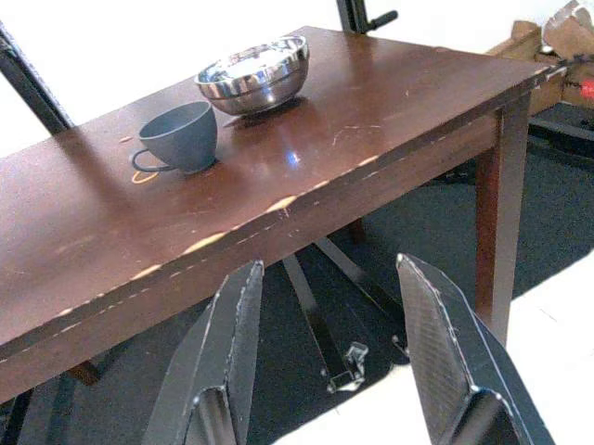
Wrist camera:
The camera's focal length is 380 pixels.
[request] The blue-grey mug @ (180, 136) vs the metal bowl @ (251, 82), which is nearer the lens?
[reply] Comparing the blue-grey mug @ (180, 136) and the metal bowl @ (251, 82), the smaller distance from the camera belongs to the blue-grey mug.
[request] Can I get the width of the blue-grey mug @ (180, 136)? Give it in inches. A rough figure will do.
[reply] The width across the blue-grey mug @ (180, 136) works out to 4 inches.
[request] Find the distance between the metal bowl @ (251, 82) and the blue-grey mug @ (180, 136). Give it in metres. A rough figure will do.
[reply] The metal bowl @ (251, 82) and the blue-grey mug @ (180, 136) are 0.12 metres apart.
